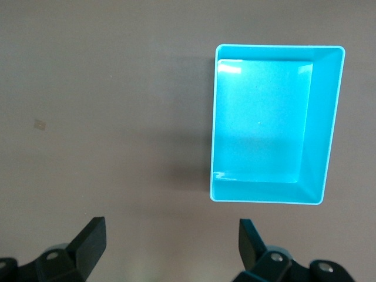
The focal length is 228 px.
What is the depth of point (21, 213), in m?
0.626
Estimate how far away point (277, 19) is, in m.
0.505
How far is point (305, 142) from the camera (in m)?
0.541
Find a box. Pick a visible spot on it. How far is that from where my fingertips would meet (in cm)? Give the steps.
Where the fingertips would meet: pixel (174, 224), depth: about 16.4 cm
Box: pixel (325, 118), depth: about 46.7 cm
Ahead = object depth - fingertip depth = 46.7 - 16.4 = 30.3 cm
Right of the fingertips: about 29.2 cm
Down from the fingertips: about -10.9 cm
Distance = sqrt(ahead^2 + right^2 + down^2) = sqrt(30.3^2 + 29.2^2 + (-10.9)^2) = 43.5 cm
